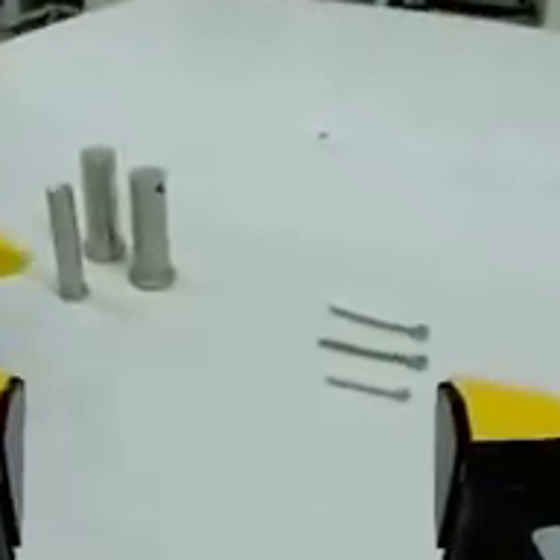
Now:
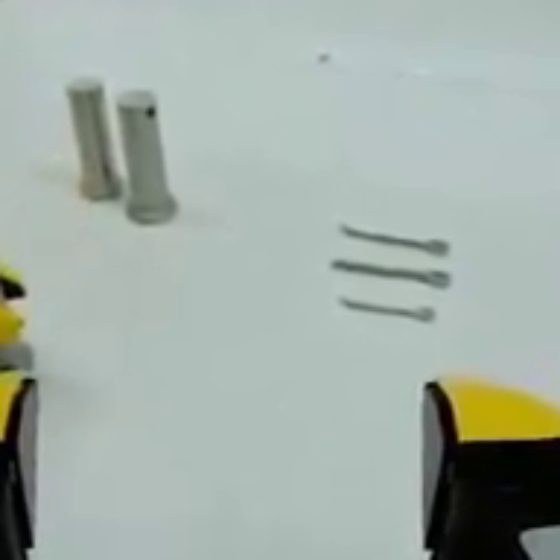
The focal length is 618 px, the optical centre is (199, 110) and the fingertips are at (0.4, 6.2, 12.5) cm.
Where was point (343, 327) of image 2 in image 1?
[326, 405]
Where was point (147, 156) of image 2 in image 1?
[152, 227]
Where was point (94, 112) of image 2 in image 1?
[105, 180]
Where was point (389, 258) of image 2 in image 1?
[373, 340]
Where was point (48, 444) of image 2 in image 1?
[34, 457]
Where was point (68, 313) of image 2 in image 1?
[64, 368]
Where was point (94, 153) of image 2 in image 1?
[101, 218]
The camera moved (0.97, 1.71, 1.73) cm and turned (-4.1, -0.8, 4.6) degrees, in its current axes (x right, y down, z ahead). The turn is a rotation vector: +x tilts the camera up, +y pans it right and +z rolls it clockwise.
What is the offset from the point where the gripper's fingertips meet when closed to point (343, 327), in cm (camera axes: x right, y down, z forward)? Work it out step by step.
In image 1: (326, 405)
Lens distortion: too large to triangulate
Estimated depth ≈ 23.0 cm
Right of the camera ≈ 5.7 cm
Down from the camera ≈ 8.6 cm
From the fingertips = (right, down, depth) - fingertips = (5.7, 8.6, 23.0) - (0.4, 6.2, 12.5) = (5.3, 2.4, 10.5) cm
If I closed now, would that point be between the fingertips? no
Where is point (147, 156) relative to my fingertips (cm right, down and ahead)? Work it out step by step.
In image 1: (152, 227)
Lens distortion: too large to triangulate
Estimated depth ≈ 29.7 cm
Right of the camera = (x - centre x) × depth / focal length = (147 - 199) × 29.7 / 618 = -2.5 cm
Down from the camera = (y - centre y) × depth / focal length = (156 - 110) × 29.7 / 618 = 2.2 cm
From the fingertips = (right, down, depth) - fingertips = (-2.5, 2.2, 29.7) - (0.4, 6.2, 12.5) = (-2.9, -4.0, 17.2) cm
If I closed now, would that point be between the fingertips? no
